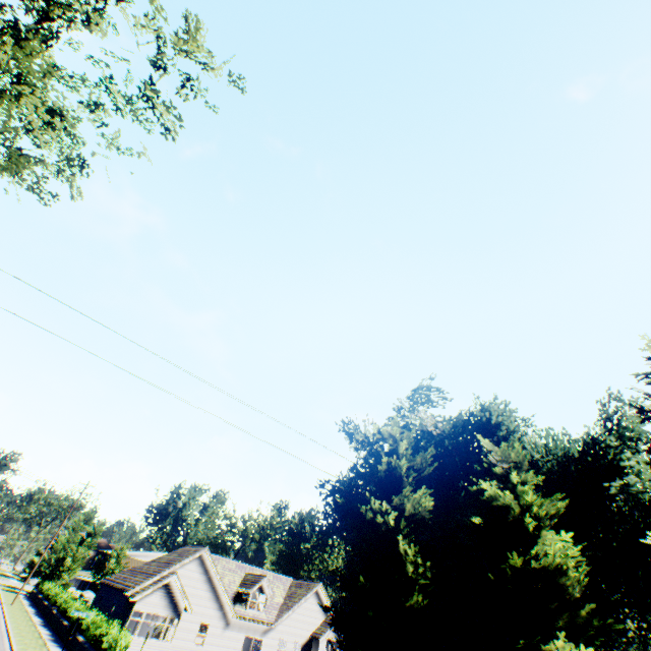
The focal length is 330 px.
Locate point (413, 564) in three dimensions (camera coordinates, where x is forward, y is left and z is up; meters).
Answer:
(9.34, -2.53, -6.85)

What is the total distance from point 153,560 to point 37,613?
1074 cm

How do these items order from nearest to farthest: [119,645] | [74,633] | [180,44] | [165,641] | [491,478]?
[491,478] < [180,44] < [74,633] < [119,645] < [165,641]

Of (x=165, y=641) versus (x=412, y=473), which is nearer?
(x=412, y=473)

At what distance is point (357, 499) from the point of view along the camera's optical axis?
52.7 ft

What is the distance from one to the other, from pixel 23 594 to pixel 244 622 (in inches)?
1332

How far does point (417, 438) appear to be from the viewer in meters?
16.2

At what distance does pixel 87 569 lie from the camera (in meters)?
62.1

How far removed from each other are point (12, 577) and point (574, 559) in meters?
95.6

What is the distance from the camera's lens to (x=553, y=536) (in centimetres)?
741

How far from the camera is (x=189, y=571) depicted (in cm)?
3050

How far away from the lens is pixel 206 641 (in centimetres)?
2919

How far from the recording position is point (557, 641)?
6258 millimetres

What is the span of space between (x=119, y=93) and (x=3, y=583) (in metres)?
74.3

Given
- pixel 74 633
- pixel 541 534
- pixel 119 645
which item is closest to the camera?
pixel 541 534

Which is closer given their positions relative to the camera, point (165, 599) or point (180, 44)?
point (180, 44)

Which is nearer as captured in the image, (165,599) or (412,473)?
(412,473)

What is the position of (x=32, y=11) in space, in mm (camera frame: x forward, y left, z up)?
(10469, 9438, 10093)

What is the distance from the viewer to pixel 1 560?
75.6 metres

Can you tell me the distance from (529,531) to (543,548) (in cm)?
54

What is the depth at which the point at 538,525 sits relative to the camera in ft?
25.8

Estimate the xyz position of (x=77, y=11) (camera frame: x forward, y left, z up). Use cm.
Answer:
(953, 725, 919)

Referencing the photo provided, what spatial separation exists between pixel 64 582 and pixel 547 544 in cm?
6250
